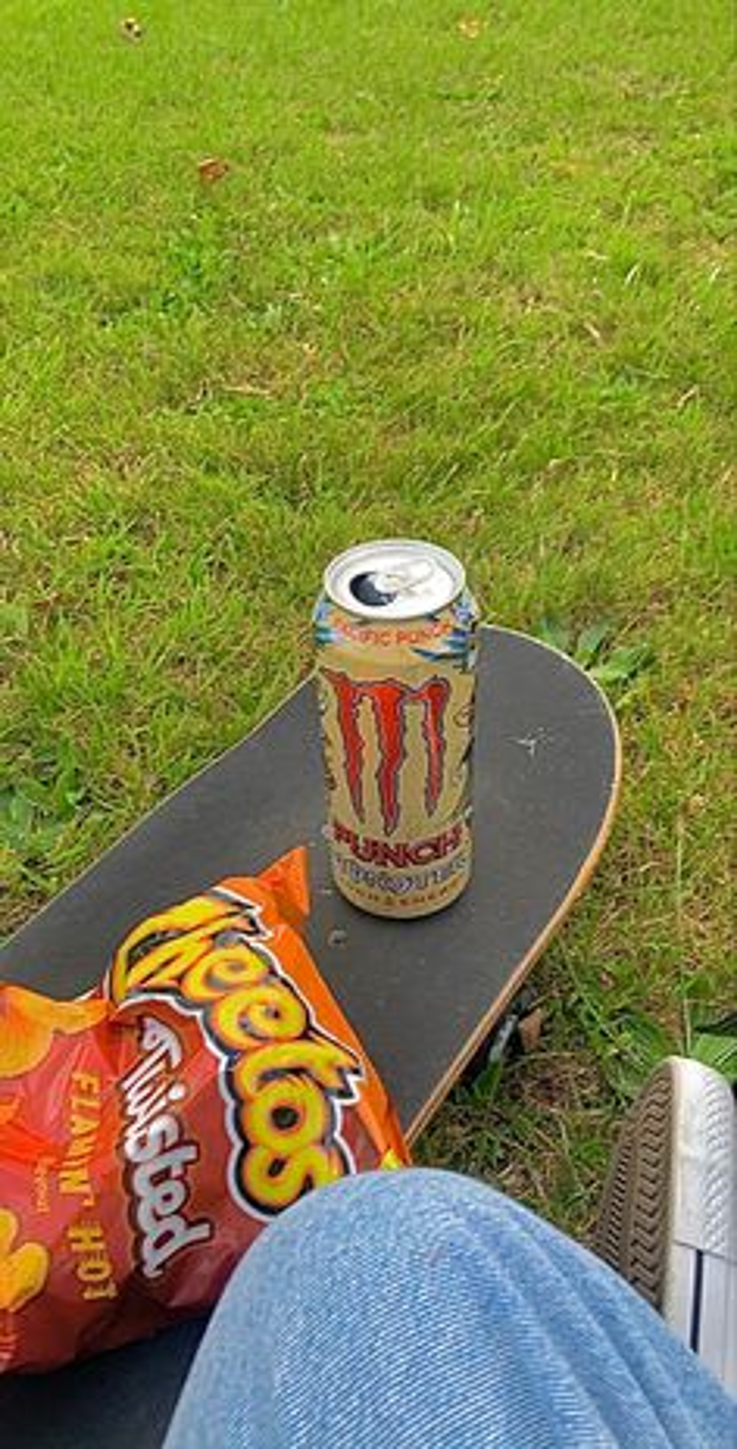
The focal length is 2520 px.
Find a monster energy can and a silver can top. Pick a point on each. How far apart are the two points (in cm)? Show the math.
Monster energy can: at (398, 726), depth ≈ 108.2 cm
Silver can top: at (395, 579), depth ≈ 107.2 cm
Offset in the image plane ≈ 6.2 cm
Depth offset = 108.2 - 107.2 = 1.0 cm
Straight-line distance = √(offset in the image plane² + depth offset²) = √(6.2² + 1.0²) = 6.3 cm
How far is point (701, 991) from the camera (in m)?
1.251
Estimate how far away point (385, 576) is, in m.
1.074
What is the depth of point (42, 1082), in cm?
104.6
